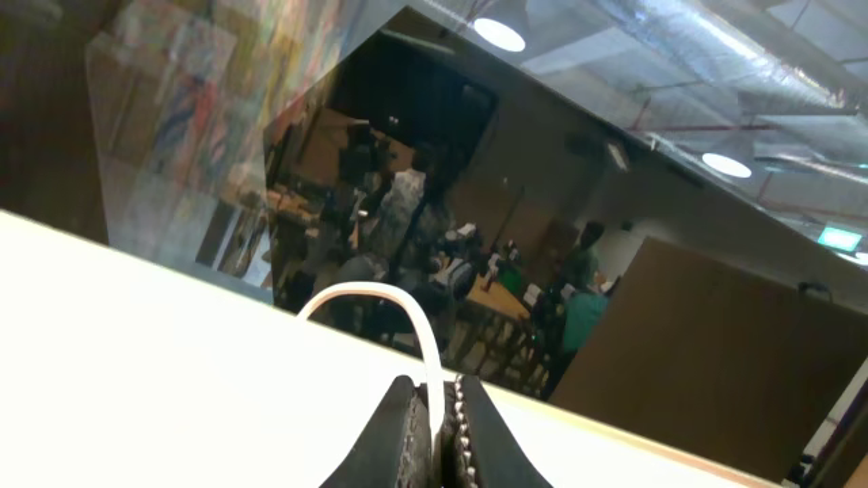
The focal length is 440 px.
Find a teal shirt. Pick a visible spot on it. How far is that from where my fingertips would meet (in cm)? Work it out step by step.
Where the fingertips would meet: pixel (433, 400), depth: about 9.5 cm
Teal shirt: pixel (586, 307), depth: about 73.3 cm
Forward = object depth - fingertip depth = 73.3 - 9.5 = 63.8 cm
Right of the fingertips: about 24.9 cm
Down from the fingertips: about 7.0 cm
Distance = sqrt(forward^2 + right^2 + down^2) = sqrt(63.8^2 + 24.9^2 + 7.0^2) = 68.8 cm
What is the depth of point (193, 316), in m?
0.540
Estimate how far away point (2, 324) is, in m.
0.414
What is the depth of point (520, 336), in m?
0.728
